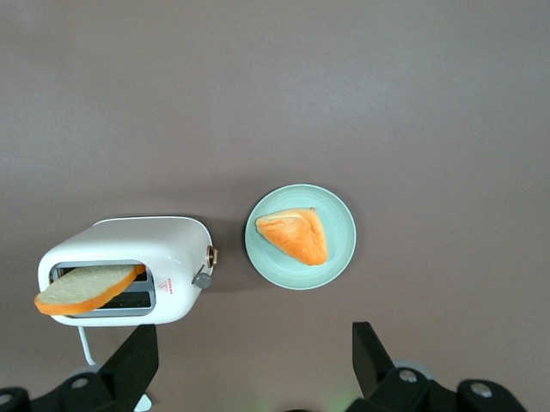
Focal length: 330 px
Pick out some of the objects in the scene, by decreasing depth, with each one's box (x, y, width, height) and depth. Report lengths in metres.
light green plate: [245, 184, 112, 106], 0.631 m
bread slice: [256, 208, 72, 57], 0.581 m
white toaster: [38, 216, 179, 111], 0.475 m
bread slice: [34, 264, 111, 52], 0.426 m

